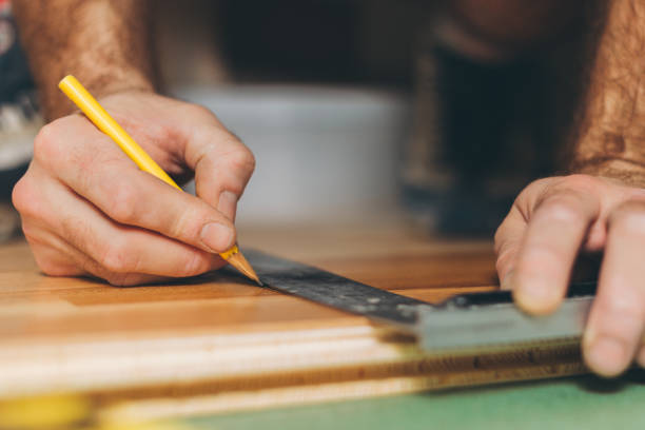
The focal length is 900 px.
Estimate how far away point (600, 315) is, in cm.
30.4
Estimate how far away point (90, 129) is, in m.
0.379
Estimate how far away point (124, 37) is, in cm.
48.9
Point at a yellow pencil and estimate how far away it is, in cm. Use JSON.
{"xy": [136, 153], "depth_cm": 37.8}
